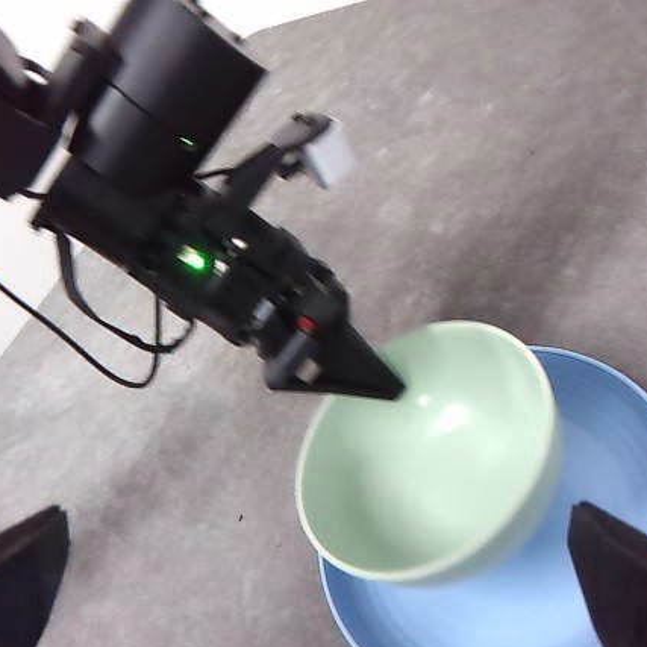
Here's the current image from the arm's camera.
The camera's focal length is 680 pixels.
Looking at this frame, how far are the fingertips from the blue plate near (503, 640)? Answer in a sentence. The distance separating the blue plate near (503, 640) from the fingertips is 25.5 centimeters.
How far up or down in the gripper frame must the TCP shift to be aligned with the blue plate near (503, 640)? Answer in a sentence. The up/down offset of the blue plate near (503, 640) from the tool axis, in the tool frame, is 17.7 centimeters down.
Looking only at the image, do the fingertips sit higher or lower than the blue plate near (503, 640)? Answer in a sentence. The fingertips are higher in the image.
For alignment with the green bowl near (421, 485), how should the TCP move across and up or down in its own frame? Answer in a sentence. The sideways and vertical offset from the gripper's axis to the green bowl near (421, 485) is 5.6 centimeters right and 12.7 centimeters down.
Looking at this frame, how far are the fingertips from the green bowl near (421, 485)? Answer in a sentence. The distance separating the green bowl near (421, 485) from the fingertips is 26.0 centimeters.
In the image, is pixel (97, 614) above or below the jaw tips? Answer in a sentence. In the image, pixel (97, 614) is below the jaw tips.
